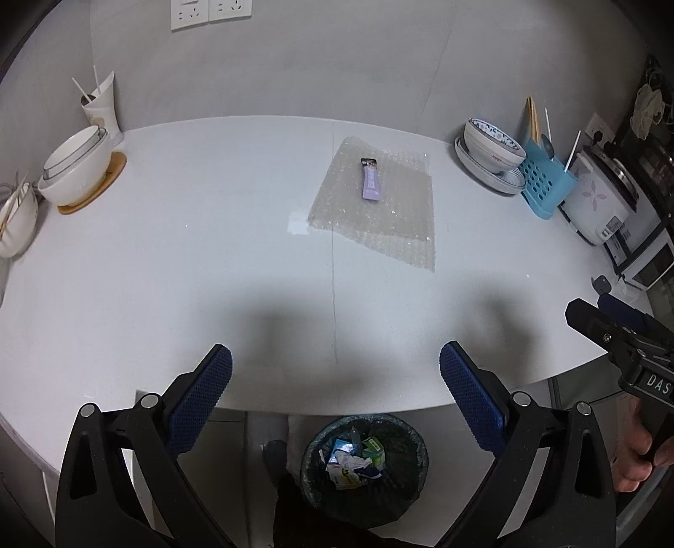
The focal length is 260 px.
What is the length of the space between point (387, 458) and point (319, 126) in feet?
2.79

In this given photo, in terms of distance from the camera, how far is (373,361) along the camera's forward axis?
24.4cm

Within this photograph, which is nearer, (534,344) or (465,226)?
(534,344)

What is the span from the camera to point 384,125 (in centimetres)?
51.1

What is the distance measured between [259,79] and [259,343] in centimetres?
50.3

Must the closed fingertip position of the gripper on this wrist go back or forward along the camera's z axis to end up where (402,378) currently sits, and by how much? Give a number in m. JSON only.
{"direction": "forward", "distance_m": 0.107}

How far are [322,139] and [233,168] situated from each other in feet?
0.60

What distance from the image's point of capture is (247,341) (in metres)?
0.24

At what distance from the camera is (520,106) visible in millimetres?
404

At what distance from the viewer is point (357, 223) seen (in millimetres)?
335

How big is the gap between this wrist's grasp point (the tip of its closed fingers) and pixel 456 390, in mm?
65

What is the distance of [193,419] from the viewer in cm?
6.9

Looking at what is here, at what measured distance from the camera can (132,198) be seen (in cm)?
31.3

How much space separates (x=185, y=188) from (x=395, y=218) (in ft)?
1.05

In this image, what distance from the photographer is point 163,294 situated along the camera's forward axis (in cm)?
24.5

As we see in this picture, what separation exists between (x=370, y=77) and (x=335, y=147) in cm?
18.5

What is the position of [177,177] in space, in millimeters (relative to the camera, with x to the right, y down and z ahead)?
(-255, -163, 345)

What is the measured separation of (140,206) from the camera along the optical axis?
12.04 inches

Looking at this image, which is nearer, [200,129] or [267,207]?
[267,207]

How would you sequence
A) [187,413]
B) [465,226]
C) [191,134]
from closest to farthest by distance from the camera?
[187,413]
[465,226]
[191,134]

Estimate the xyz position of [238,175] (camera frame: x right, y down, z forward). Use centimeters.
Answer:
(-14.7, -15.6, 35.9)

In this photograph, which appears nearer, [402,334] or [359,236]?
[402,334]

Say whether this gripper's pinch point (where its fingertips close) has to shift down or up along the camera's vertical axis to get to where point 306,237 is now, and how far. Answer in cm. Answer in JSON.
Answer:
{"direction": "up", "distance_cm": 8.4}

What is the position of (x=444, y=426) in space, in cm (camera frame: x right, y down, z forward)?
(49.1, 66.6, 94.6)

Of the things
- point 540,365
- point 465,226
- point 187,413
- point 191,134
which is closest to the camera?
point 187,413

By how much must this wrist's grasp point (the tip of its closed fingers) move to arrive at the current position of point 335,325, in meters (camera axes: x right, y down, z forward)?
(0.002, 0.014, 0.128)

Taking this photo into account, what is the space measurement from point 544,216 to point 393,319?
0.50 metres
